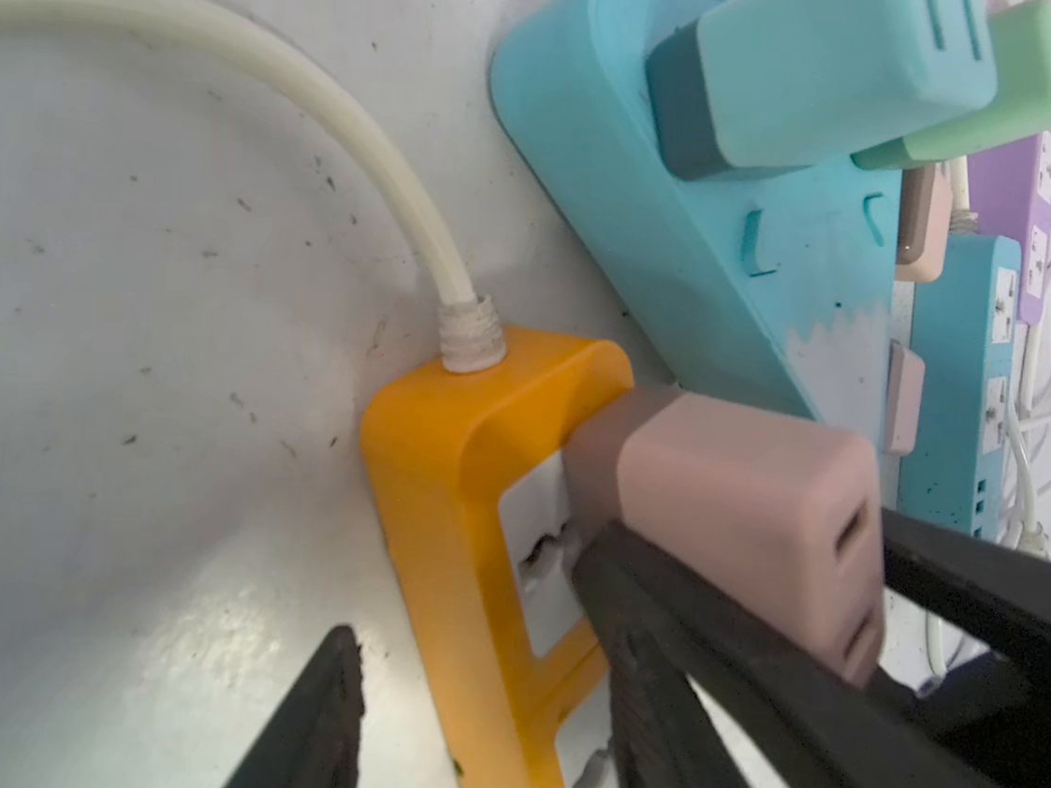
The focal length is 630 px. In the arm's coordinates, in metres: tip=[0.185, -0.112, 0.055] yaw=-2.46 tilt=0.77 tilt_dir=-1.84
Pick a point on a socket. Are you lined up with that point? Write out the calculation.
Socket: pixel (440, 531)
Going straight down, the gripper lands at: (357, 561)
Error right in the picture ~ 0.004 m
Error up in the picture ~ 0.012 m
Picture right, in the arm's axes = (cos(yaw), sin(yaw)) = (cos(-2.46), sin(-2.46)) = (-0.777, -0.630)
Picture up, in the arm's axes = (-sin(yaw), cos(yaw)) = (0.630, -0.777)
Move = error right * picture right + error up * picture up = 0.004 * (-0.777, -0.630) + 0.012 * (0.630, -0.777) = (0.004, -0.012) m
New position = tip + move = (0.185, -0.112) + (0.004, -0.012) = (0.189, -0.124) m
Length of the move = sqrt(0.004**2 + (-0.012)**2) = 0.013 m
Lined up (within 0.02 m)? 0.013 < 0.02, so yes
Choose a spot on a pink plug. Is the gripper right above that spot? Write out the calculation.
Pink plug: pixel (733, 512)
Going straight down, the gripper lands at: (357, 561)
Error right in the picture ~ 0.028 m
Error up in the picture ~ 0.022 m
Picture right, in the arm's axes = (cos(yaw), sin(yaw)) = (cos(-2.46), sin(-2.46)) = (-0.777, -0.630)
Picture up, in the arm's axes = (-sin(yaw), cos(yaw)) = (0.630, -0.777)
Move = error right * picture right + error up * picture up = 0.028 * (-0.777, -0.630) + 0.022 * (0.630, -0.777) = (-0.008, -0.035) m
New position = tip + move = (0.185, -0.112) + (-0.008, -0.035) = (0.177, -0.147) m
Length of the move = sqrt((-0.008)**2 + (-0.035)**2) = 0.036 m
Lined up (within 0.02 m)? 0.036 >= 0.02, so no
